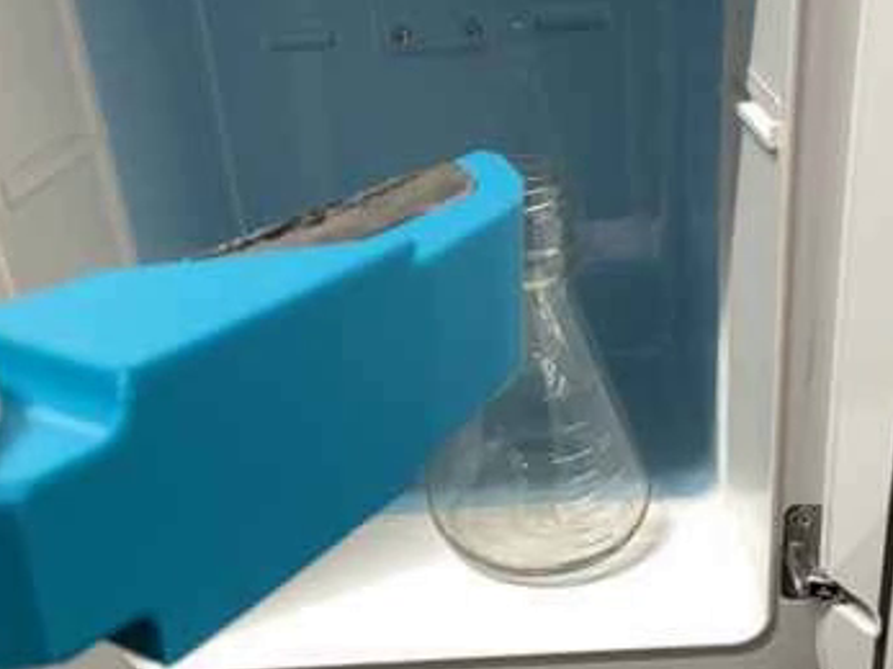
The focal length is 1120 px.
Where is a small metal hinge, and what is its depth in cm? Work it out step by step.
Location: (806, 580)
Edge pixels: (817, 505), (817, 600)
Size in pixels = 600 - 505 = 95 px
Real size ≈ 2.8 cm
Depth = focal length * real size / size in pixels = 1120 * 2.8 / 95 = 33.0 cm
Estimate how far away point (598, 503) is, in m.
0.428
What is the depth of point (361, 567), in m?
0.404
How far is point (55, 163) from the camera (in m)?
0.347
